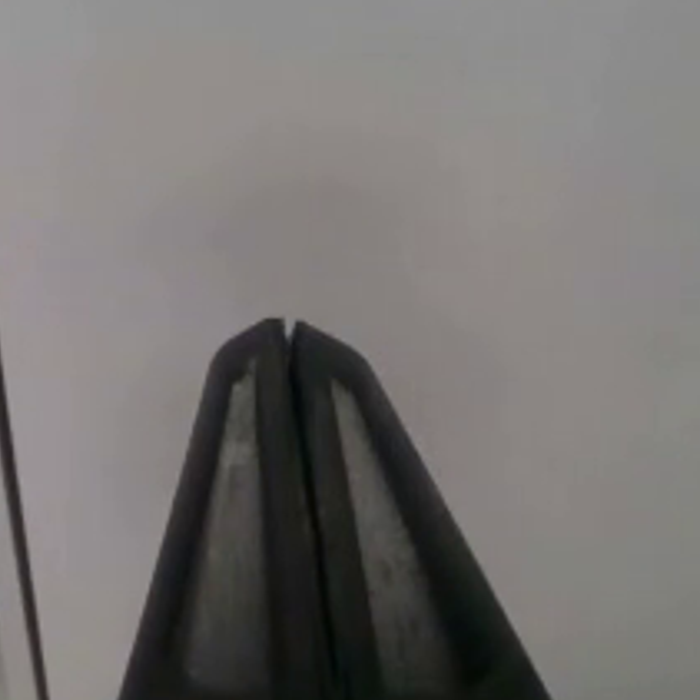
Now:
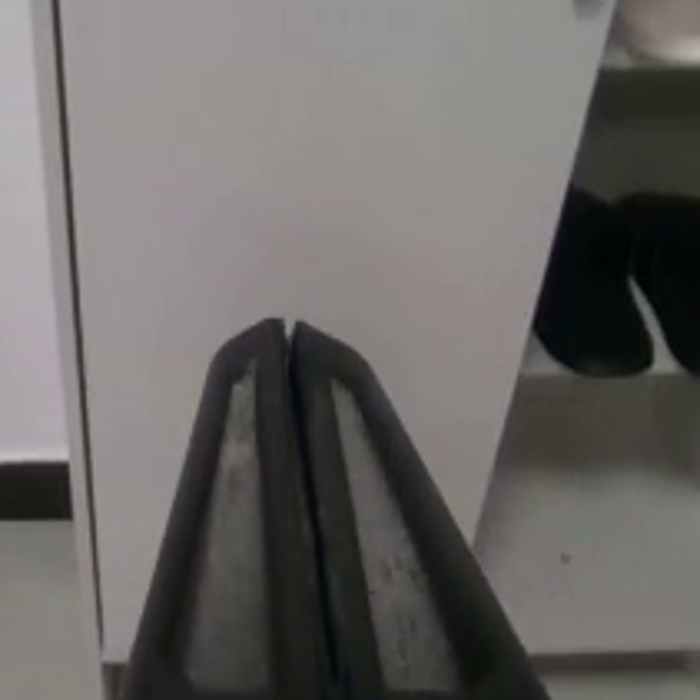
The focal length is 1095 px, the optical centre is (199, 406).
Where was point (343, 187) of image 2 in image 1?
[530, 107]
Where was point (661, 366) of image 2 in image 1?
out of view
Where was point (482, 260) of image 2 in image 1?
out of view
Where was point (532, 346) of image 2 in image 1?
out of view
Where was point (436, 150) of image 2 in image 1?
out of view
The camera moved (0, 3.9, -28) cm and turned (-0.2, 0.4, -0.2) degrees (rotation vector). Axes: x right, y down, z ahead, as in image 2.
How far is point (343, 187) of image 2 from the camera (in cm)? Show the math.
Match in image 1: (530, 107)
Lens distortion: small
Corrected for the turn = (530, 107) rotated by (0.2, -0.4, 0.2) degrees = (523, 105)
Disparity in x = 523 − 343 = 180 px
Pixels from centre = 523 − 199 = 324 px
Depth = (focal length × move right − pixels from centre × move ahead) ÷ disparity = (1095 × 0 − 324 × (-28)) ÷ 180 = (0 − (-9072)) ÷ 180 = 9072 ÷ 180 = 50.4 cm
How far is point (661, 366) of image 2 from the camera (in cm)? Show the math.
Match in image 1: out of view, so can't triangulate
Estimated depth ≈ 68.0 cm
